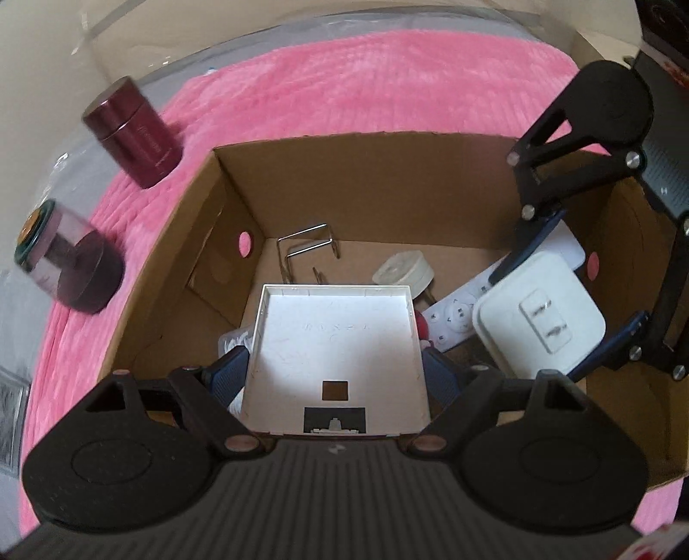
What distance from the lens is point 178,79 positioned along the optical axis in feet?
2.517

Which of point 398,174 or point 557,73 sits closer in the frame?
point 398,174

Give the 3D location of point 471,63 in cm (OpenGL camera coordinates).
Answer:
(23.6, 36.7, -44.0)

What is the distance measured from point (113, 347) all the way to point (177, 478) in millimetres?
155

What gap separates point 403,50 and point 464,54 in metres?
0.116

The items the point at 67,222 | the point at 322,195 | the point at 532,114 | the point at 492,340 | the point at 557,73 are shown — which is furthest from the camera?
the point at 557,73

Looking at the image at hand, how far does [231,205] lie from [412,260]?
6.32 inches

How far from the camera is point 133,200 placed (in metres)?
0.464

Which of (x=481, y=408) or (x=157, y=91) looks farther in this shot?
(x=157, y=91)

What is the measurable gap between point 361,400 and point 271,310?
70 millimetres

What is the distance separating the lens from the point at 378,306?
0.571 ft

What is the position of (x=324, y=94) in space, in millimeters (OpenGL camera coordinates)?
(-20, 290, -463)

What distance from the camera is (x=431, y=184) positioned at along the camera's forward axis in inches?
9.08

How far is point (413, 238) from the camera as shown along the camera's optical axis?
29.2cm

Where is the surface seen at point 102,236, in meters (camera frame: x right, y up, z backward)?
(-0.336, 0.054, -0.373)

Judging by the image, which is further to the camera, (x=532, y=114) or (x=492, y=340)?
(x=532, y=114)

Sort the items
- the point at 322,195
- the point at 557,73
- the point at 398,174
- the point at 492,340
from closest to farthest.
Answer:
1. the point at 492,340
2. the point at 398,174
3. the point at 322,195
4. the point at 557,73

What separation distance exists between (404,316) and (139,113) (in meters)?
0.509

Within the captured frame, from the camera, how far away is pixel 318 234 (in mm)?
321

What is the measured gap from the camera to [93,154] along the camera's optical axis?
0.674 m

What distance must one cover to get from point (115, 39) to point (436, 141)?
1.364 metres

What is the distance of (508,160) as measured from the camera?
0.144 meters

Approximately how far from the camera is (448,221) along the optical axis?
0.261m
